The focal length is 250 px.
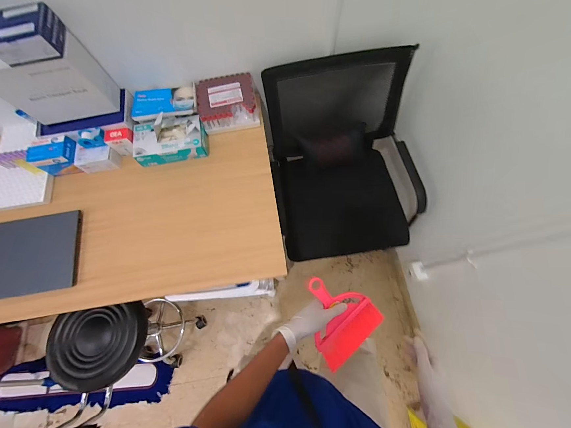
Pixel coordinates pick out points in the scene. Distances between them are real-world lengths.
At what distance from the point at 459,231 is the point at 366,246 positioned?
1.010 ft

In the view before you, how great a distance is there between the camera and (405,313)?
1.195 meters

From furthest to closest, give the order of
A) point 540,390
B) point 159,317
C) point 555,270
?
1. point 159,317
2. point 540,390
3. point 555,270

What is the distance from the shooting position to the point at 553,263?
0.600 metres

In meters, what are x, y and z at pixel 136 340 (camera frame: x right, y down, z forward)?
(-0.461, 0.390, 0.774)

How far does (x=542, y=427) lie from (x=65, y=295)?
50.56 inches

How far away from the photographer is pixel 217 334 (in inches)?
48.42

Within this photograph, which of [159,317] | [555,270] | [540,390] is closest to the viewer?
[555,270]

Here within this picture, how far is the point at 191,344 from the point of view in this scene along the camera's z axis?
120.6cm

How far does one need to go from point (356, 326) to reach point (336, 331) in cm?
5.5

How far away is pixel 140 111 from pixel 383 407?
1.003 meters

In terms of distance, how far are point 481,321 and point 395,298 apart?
1.368 feet

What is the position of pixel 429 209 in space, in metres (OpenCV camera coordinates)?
(0.541, -0.015, 0.939)

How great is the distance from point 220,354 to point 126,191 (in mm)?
893

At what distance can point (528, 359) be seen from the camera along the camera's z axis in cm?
69.1

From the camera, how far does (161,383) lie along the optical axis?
1143mm

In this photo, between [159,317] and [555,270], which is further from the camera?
[159,317]

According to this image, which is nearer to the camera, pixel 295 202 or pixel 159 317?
pixel 295 202

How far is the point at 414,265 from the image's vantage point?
3.291 ft

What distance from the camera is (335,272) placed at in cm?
129.9

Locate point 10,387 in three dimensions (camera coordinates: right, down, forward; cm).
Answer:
(-123.0, 77.4, 112.0)

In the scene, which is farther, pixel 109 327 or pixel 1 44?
pixel 109 327

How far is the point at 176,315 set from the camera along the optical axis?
3.958 feet
